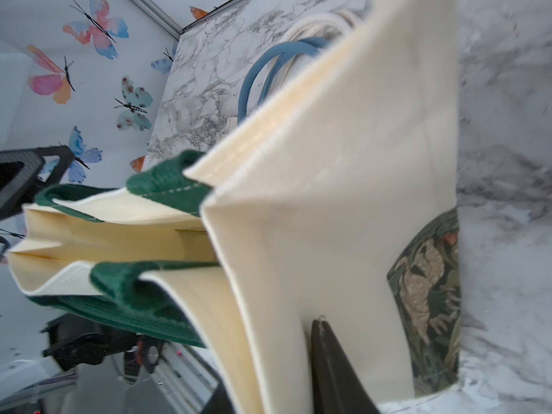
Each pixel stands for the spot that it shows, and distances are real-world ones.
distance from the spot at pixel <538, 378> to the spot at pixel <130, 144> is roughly 36.4 in
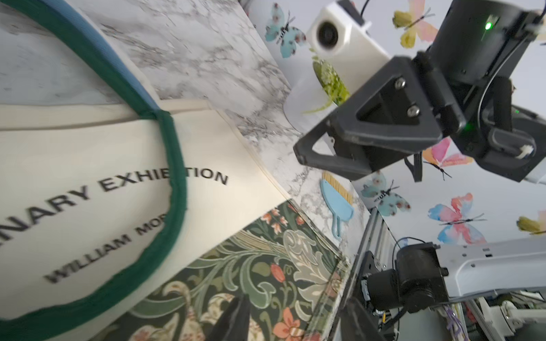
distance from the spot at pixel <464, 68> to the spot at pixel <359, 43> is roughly 3.6 in
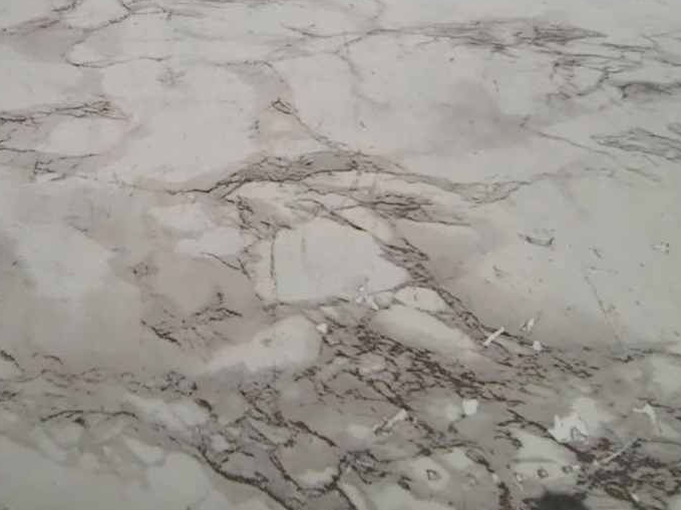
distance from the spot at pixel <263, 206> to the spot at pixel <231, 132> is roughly 1.8 in
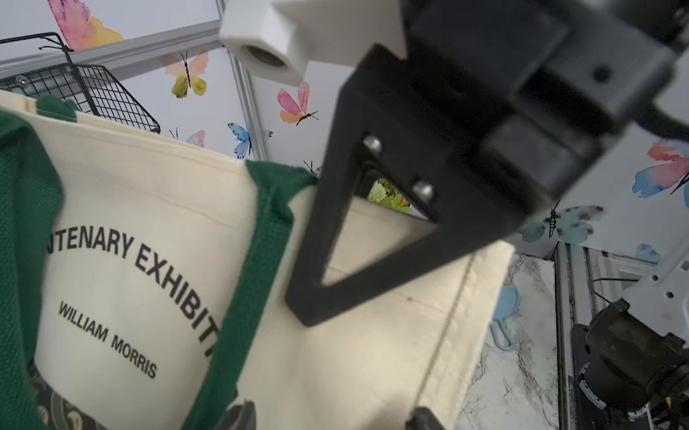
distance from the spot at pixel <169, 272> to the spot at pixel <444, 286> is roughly 4.9 in
